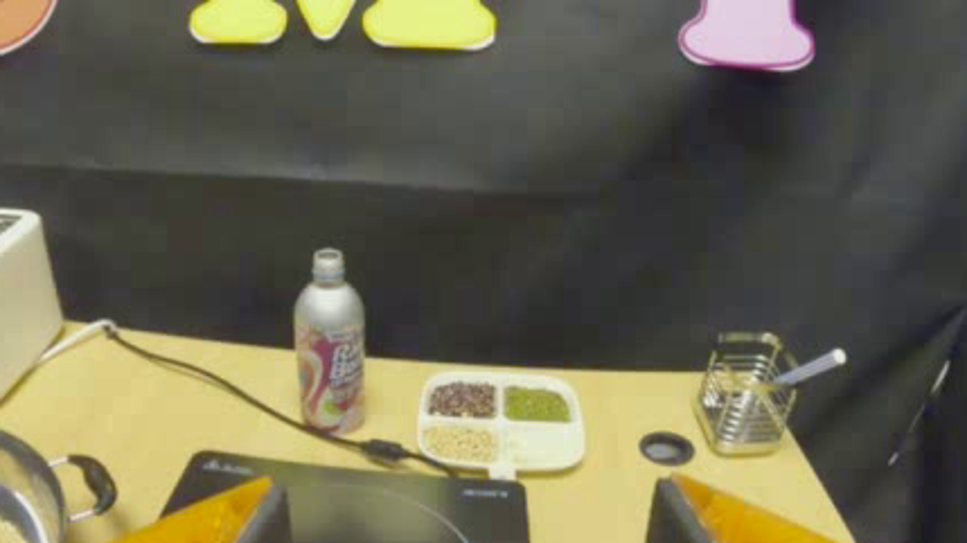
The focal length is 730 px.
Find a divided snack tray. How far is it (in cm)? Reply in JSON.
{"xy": [490, 404], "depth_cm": 70.9}
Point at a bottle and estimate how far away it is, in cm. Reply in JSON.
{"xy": [330, 307], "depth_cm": 62.9}
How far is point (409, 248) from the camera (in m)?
0.897
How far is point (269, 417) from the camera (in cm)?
69.3
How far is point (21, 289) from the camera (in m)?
0.701
